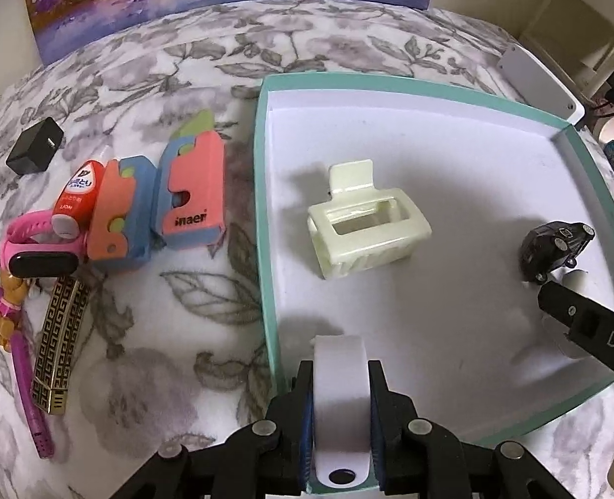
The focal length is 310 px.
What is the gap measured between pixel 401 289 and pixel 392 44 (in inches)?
10.50

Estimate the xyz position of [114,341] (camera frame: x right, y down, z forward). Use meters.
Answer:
(-0.107, 0.046, 0.139)

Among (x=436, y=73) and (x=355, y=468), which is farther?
(x=436, y=73)

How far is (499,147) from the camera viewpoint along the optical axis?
8.21 inches

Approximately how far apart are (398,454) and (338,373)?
3.7 cm

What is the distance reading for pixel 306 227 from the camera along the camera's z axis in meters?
0.167

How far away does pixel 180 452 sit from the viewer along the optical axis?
6.1cm

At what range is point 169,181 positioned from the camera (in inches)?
6.20

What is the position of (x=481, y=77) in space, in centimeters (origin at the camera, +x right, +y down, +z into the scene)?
(18.1, -19.8, 25.8)

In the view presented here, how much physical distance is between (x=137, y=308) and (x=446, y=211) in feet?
0.624

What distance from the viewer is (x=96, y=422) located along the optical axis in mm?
120

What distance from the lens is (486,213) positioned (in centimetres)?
17.9

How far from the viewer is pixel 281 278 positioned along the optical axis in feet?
0.506

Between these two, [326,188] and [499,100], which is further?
[499,100]

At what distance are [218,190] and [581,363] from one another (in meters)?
0.263

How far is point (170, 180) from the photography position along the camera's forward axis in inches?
6.21

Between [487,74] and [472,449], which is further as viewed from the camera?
[487,74]

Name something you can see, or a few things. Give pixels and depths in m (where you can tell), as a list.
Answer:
- pink watch [40,253]
- black cube [34,147]
- patterned strip [56,348]
- teal-rimmed tray [266,248]: 0.135 m
- small red bottle [76,194]
- black toy car [554,248]: 0.134 m
